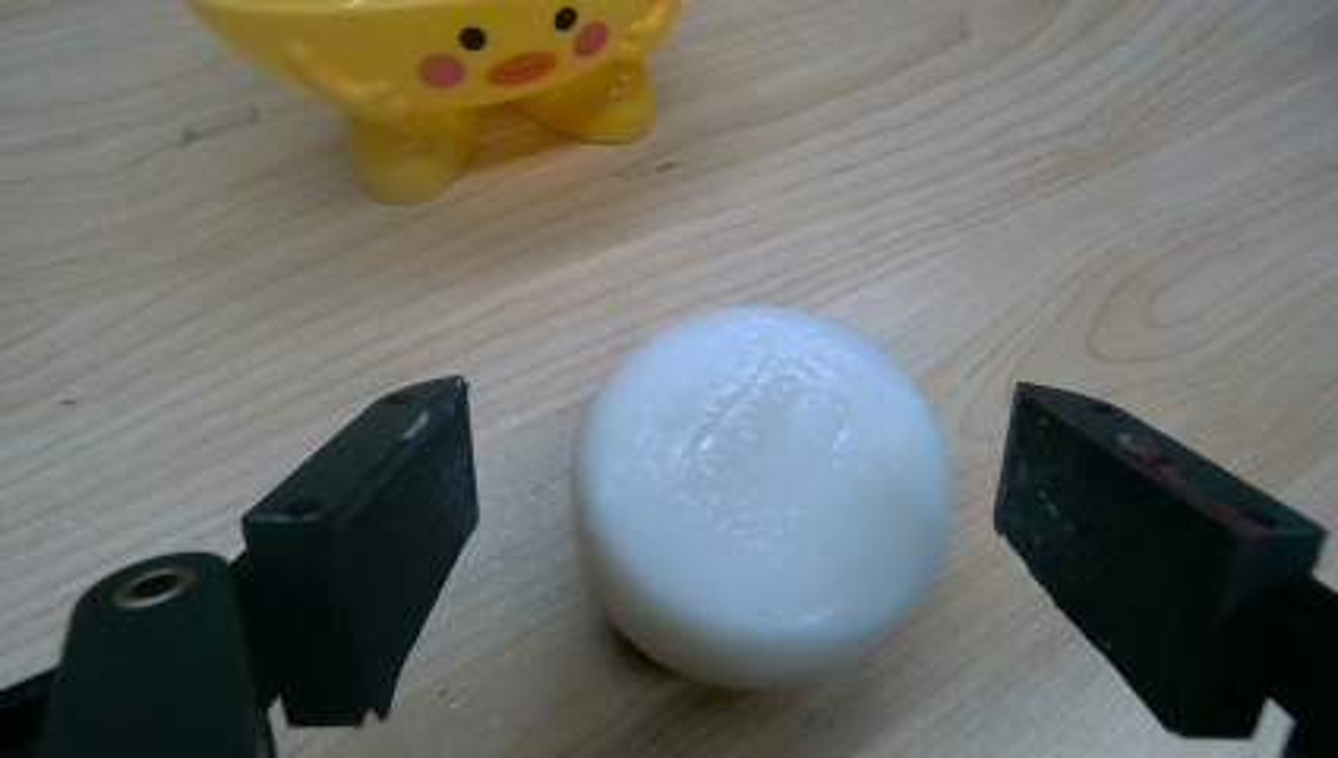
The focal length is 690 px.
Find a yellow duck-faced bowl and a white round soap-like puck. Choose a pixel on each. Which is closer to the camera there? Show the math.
Yellow duck-faced bowl: at (459, 74), depth ≈ 15.2 cm
White round soap-like puck: at (765, 491), depth ≈ 10.5 cm
Depths: 10.5 < 15.2
Closer to the camera: white round soap-like puck
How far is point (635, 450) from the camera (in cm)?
10.8
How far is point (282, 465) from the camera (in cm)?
14.5
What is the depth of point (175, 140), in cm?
19.4
